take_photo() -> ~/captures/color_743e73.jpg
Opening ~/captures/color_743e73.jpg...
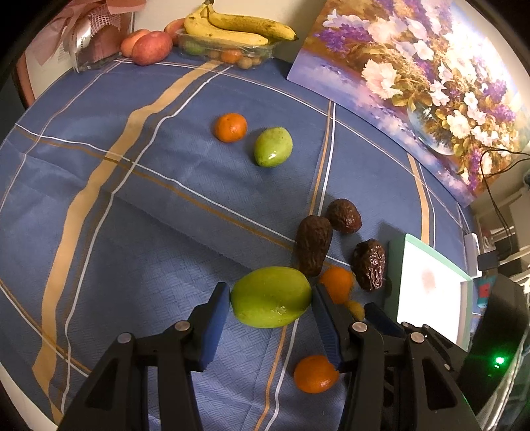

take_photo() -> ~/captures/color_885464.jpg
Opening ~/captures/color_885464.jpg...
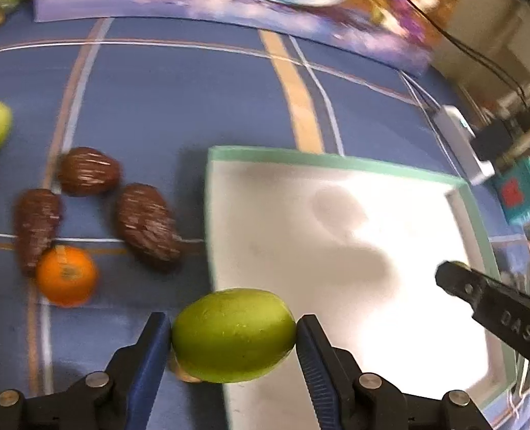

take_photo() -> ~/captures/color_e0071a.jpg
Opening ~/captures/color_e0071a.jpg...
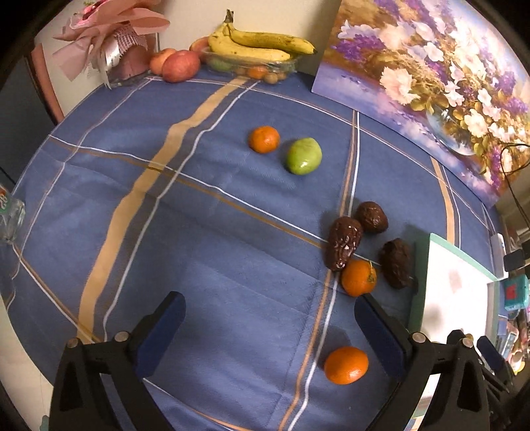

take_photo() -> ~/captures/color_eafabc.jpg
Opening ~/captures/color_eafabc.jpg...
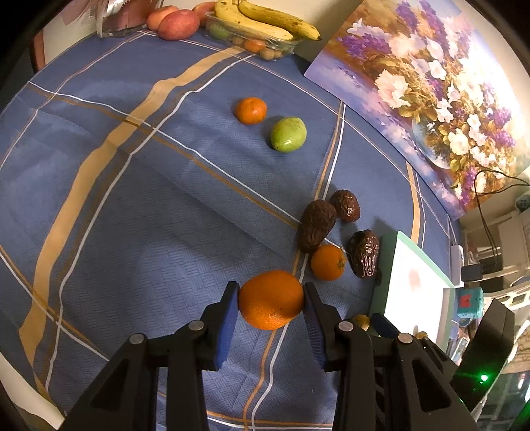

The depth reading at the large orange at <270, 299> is 10 centimetres.
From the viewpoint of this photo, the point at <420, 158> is 34 centimetres away.
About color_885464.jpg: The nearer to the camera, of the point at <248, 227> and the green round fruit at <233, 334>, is the green round fruit at <233, 334>.
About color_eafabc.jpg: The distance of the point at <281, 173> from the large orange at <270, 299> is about 15 centimetres.
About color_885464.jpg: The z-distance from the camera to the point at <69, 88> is 22 centimetres.
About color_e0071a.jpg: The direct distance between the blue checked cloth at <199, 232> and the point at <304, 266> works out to 10 centimetres.
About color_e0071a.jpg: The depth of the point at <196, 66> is 27 centimetres.
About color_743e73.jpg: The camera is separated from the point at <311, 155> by 23 centimetres.
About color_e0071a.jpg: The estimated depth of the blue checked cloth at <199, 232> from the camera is 19 centimetres.
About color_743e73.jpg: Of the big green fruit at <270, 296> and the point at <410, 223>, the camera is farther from the point at <410, 223>.
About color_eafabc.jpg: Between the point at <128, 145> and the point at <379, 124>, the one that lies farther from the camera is the point at <379, 124>.
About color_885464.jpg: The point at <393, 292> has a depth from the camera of 24 centimetres.
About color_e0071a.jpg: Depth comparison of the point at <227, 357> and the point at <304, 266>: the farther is the point at <304, 266>.
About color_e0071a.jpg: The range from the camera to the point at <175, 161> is 21 centimetres.
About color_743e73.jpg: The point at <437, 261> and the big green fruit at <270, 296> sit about 30 centimetres from each other.
